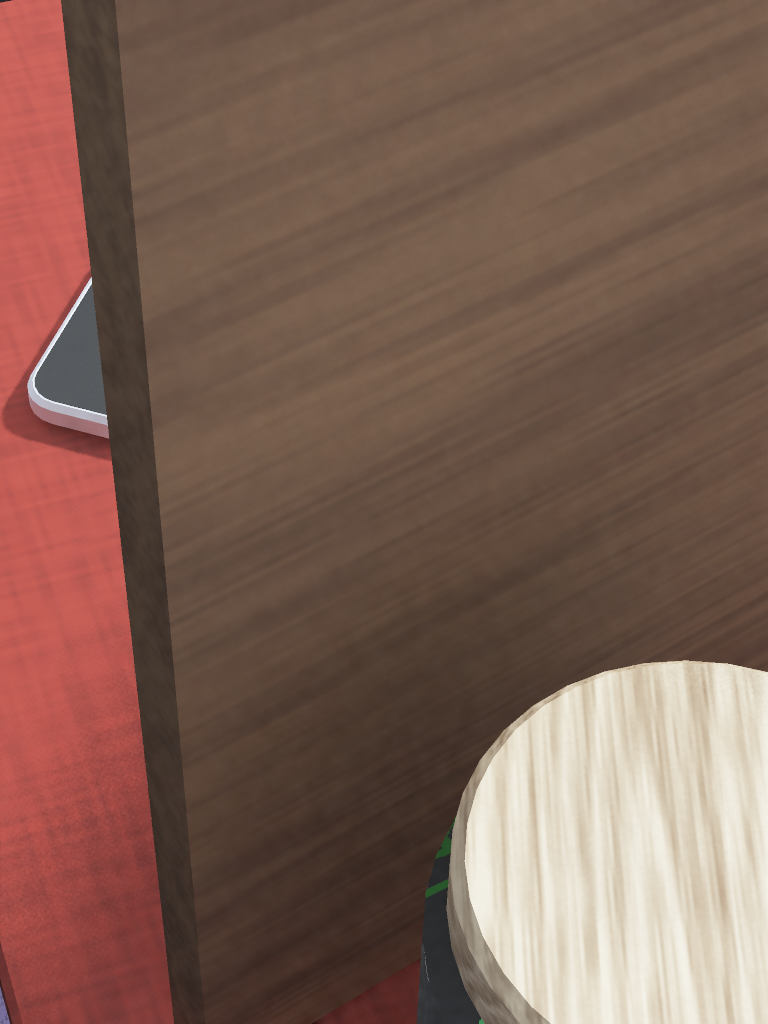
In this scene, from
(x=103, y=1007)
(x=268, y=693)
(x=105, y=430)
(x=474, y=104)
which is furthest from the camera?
(x=105, y=430)

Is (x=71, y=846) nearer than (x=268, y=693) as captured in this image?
No

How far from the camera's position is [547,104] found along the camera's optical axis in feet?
0.963

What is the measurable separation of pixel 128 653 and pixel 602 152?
238 mm

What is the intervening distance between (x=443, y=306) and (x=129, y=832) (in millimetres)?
207

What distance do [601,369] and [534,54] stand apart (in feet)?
0.239

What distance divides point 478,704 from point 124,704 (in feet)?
0.431

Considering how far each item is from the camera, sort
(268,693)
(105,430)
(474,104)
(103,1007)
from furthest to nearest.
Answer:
1. (105,430)
2. (103,1007)
3. (268,693)
4. (474,104)

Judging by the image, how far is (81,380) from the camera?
0.559 m

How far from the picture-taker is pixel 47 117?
0.643m

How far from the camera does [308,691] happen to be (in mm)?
357

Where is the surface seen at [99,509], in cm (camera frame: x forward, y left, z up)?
(54.0, 7.2, 0.1)

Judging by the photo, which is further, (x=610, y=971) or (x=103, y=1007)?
(x=103, y=1007)

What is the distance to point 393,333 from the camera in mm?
307

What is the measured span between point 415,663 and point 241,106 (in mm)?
137

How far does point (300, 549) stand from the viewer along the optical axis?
1.077 ft

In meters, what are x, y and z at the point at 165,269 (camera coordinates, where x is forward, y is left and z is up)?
(0.270, 0.028, 0.031)

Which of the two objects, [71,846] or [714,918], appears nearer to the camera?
[714,918]

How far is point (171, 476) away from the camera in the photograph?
0.298 metres

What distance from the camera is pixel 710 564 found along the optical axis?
0.414 metres

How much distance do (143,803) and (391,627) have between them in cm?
14.3

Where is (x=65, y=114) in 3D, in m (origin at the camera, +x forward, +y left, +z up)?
(0.644, 0.096, 0.120)

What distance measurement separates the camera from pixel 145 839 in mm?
476
